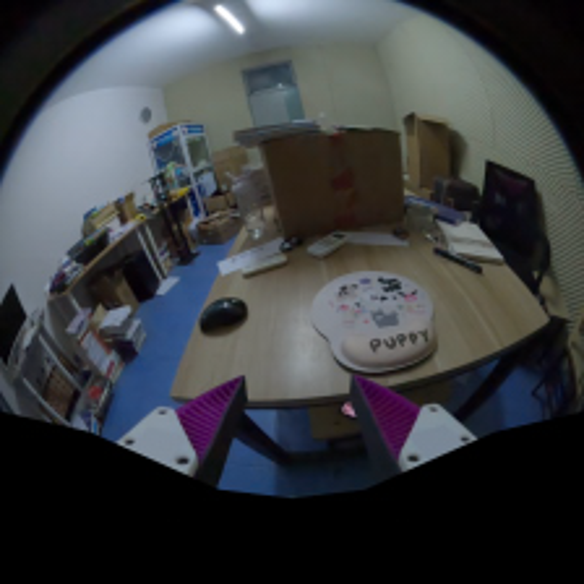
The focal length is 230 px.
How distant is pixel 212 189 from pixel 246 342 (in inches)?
137.19

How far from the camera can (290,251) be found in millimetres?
637

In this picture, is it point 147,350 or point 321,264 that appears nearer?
point 321,264

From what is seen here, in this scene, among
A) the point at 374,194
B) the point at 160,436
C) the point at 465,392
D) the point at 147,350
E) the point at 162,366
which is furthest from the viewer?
the point at 147,350

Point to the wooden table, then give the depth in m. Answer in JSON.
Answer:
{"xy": [275, 361], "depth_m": 0.347}

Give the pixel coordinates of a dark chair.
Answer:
(514, 222)

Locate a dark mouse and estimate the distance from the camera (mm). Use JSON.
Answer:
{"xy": [225, 314], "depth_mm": 430}

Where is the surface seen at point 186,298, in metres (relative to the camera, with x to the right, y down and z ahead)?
(-0.974, 0.065, 1.941)

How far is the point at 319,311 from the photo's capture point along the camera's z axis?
0.416 m

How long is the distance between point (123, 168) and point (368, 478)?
149.00 inches

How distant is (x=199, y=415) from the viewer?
0.094 m

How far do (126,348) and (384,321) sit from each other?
1.848m

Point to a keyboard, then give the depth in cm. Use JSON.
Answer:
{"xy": [267, 267], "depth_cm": 57.1}

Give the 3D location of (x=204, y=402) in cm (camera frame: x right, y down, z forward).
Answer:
(-4.8, 6.1, 10.7)

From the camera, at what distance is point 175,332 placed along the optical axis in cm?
158.9

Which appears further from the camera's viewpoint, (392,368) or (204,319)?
(204,319)

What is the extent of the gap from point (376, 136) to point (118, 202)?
2585 mm

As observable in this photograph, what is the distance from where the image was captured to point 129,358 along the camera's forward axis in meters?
1.411

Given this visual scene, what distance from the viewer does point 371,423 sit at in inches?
3.74

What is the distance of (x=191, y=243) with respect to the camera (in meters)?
2.850

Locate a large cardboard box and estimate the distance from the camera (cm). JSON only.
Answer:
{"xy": [332, 178], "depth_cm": 58.6}

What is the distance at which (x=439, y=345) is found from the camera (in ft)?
0.976
